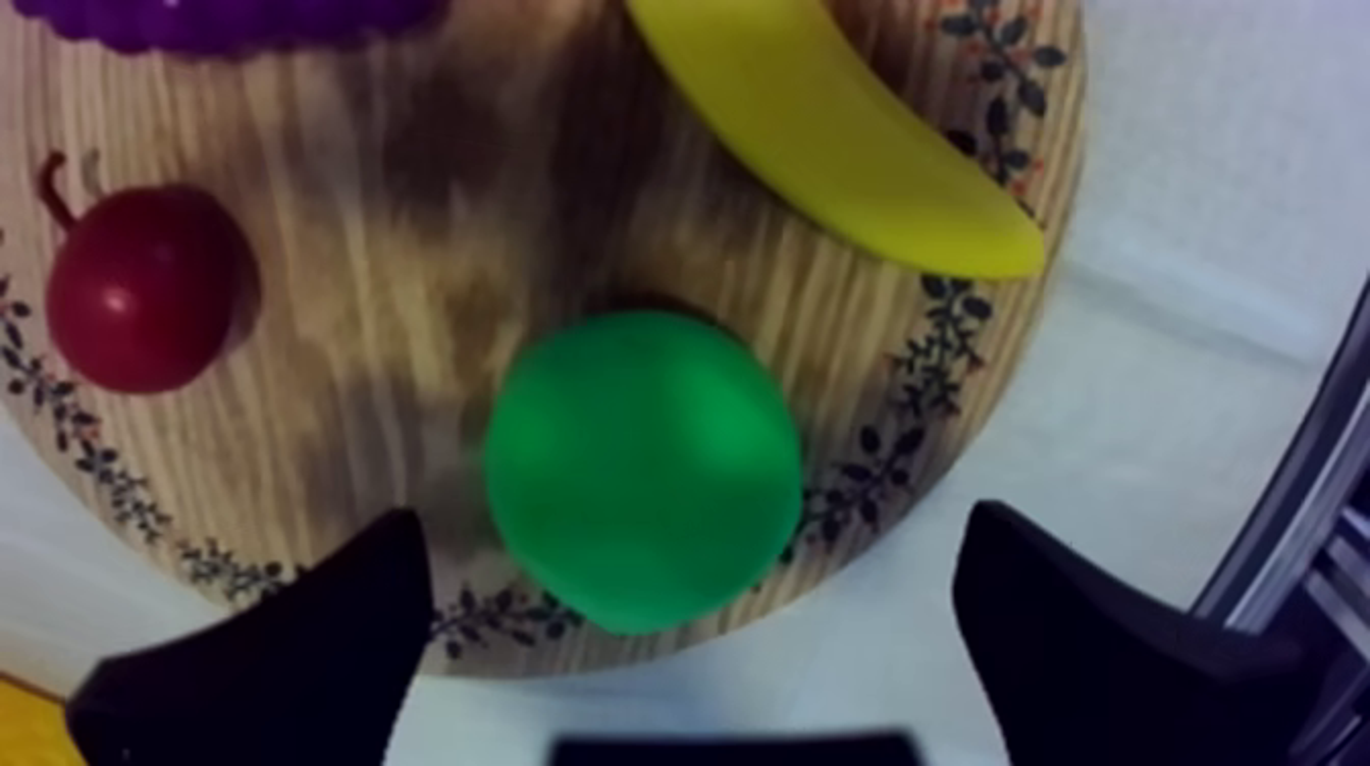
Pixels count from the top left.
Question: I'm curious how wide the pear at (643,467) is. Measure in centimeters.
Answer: Around 6.7cm, I'd say.

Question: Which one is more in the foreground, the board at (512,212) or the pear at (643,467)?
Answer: The nearer one is the pear.

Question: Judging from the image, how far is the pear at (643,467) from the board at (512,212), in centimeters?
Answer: That's roughly 7.5cm.

